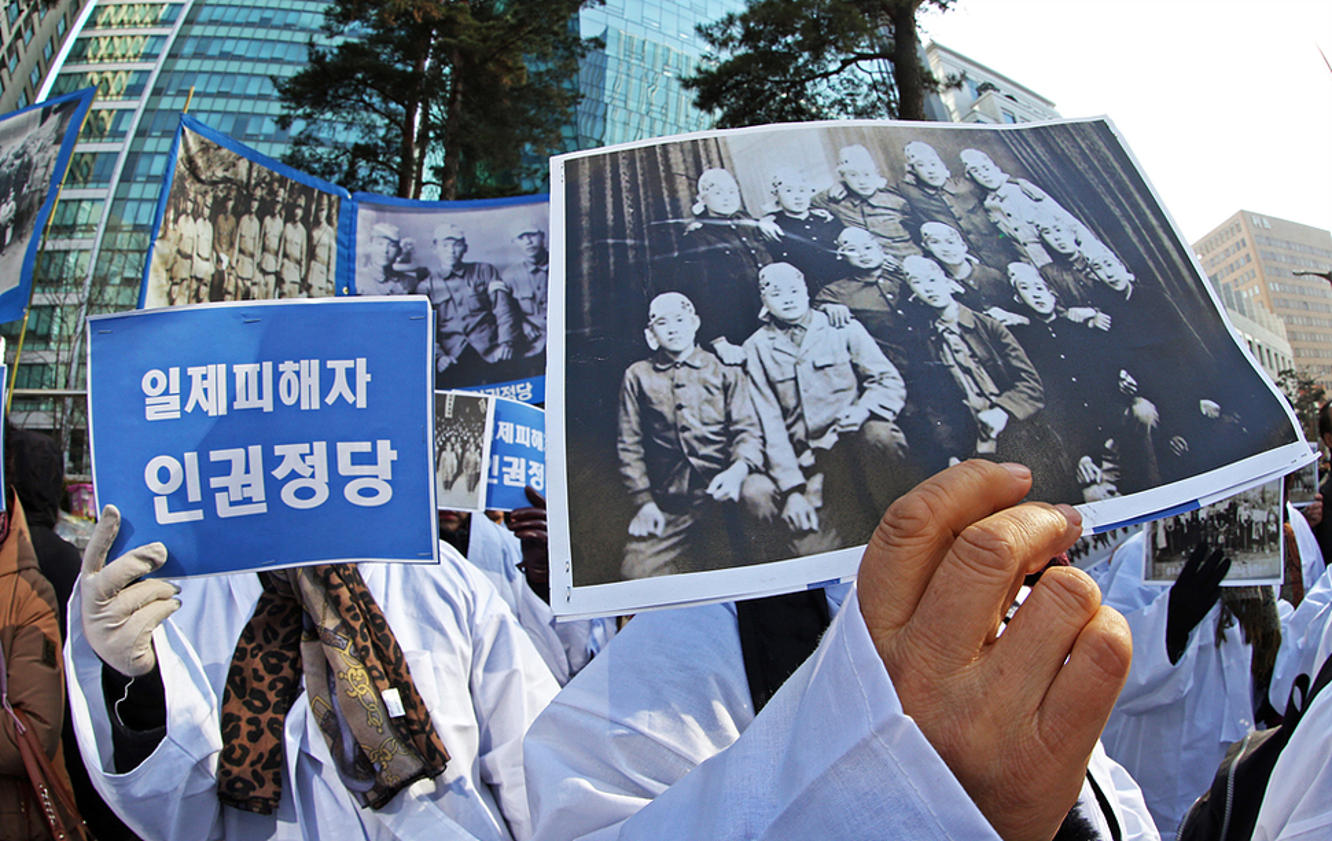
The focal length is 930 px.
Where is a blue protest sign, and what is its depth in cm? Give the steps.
Location: (267, 430)
Endpoints: (88, 422), (429, 441)
Size in pixels = sqrt((429 - 88)^2 + (441 - 422)^2) = 342 px
Physical size ≈ 36.1 cm
Depth = focal length * physical size / size in pixels = 930 * 36.1 / 342 = 98.2 cm
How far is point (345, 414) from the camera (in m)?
0.995
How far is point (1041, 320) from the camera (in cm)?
67.4
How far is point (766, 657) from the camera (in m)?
0.732
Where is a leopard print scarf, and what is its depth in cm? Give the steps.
Location: (333, 685)
Endpoints: (286, 569), (363, 805)
Size in pixels = sqrt((363 - 286)^2 + (805 - 569)^2) = 248 px
Physical size ≈ 30.0 cm
Depth = focal length * physical size / size in pixels = 930 * 30.0 / 248 = 112.5 cm
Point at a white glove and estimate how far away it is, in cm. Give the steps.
Location: (124, 599)
Endpoints: (111, 506), (132, 676)
Size in pixels = sqrt((132 - 111)^2 + (676 - 506)^2) = 171 px
Physical size ≈ 17.9 cm
Depth = focal length * physical size / size in pixels = 930 * 17.9 / 171 = 97.4 cm
